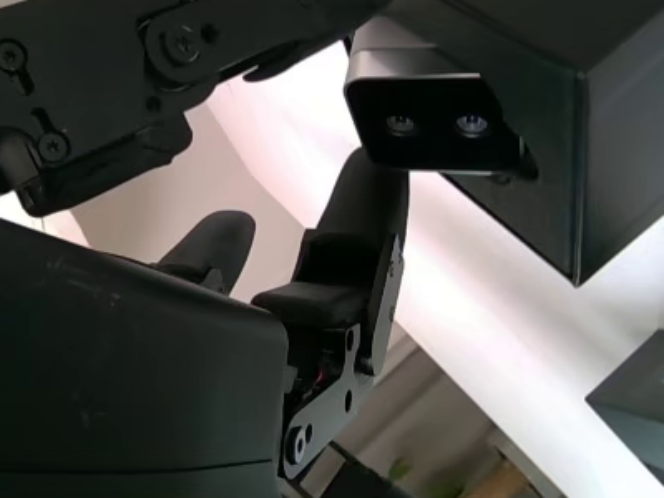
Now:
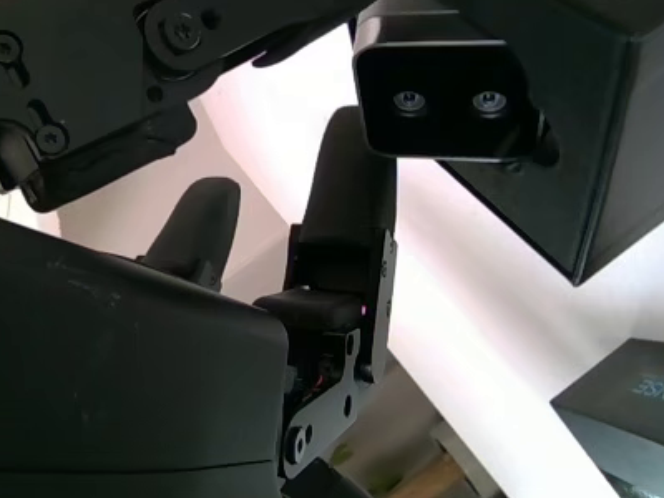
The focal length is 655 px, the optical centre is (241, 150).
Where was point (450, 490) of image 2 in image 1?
[514, 497]
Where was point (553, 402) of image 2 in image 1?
[588, 399]
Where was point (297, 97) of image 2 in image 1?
[314, 120]
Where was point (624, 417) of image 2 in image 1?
[655, 408]
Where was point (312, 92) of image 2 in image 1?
[327, 115]
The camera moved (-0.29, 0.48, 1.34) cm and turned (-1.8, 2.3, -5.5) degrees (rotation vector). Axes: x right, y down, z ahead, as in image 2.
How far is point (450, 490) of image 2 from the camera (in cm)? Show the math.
In image 1: (514, 497)
Lens distortion: small
With the camera's turn undone = (514, 497) rotated by (1.8, -2.3, 5.5) degrees = (447, 489)
Disparity in x = 447 − 450 = -3 px, too small to triangulate
Depth by eye ≈ 156.6 cm
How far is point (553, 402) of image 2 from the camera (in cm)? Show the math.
In image 1: (588, 399)
Lens distortion: small
With the camera's turn undone = (588, 399) rotated by (1.8, -2.3, 5.5) degrees = (528, 401)
Disparity in x = 528 − 553 = -25 px
Pixels from centre = 528 − 241 = 287 px
Depth = (focal length × move right − pixels from centre × move ahead) ÷ disparity = (655 × (-0.29) − 287 × 1.34) ÷ (-25) = (-189.95 − 384.58) ÷ (-25) = -574.53 ÷ (-25) = 23.0 cm
